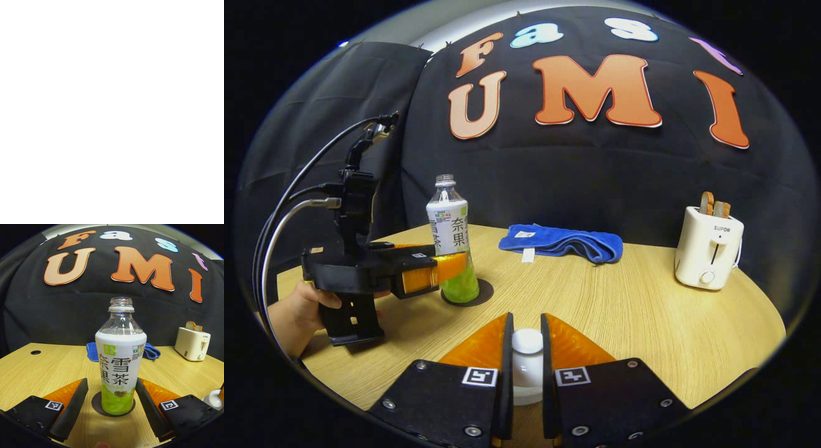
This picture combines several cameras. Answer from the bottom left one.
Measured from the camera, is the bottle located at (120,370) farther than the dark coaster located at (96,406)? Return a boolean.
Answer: false
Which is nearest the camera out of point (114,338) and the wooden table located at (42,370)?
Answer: The nearer one is point (114,338).
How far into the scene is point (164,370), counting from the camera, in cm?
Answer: Depth: 29.0 centimetres.
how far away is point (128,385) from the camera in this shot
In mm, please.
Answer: About 106 millimetres.
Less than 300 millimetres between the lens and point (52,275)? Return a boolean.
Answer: false
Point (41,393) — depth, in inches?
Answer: 5.8 inches from the camera.
